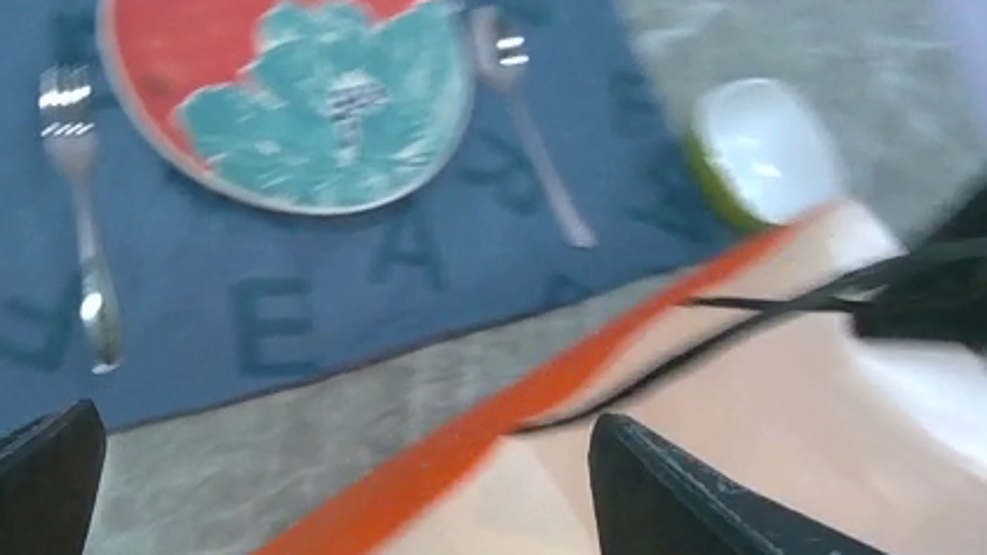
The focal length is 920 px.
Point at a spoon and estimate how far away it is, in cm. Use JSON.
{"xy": [501, 52], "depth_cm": 60.2}
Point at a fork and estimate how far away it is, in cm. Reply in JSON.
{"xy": [66, 125], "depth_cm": 49.2}
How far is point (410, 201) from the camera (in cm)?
55.0
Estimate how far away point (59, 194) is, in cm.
48.0
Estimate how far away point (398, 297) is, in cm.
52.8
